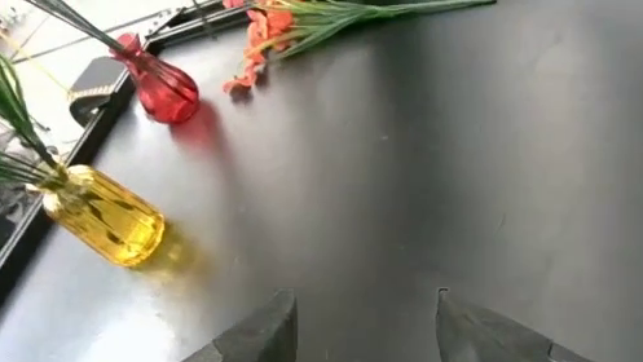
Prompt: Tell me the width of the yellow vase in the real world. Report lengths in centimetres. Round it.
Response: around 6 centimeters

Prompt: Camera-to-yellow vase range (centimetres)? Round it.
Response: around 36 centimeters

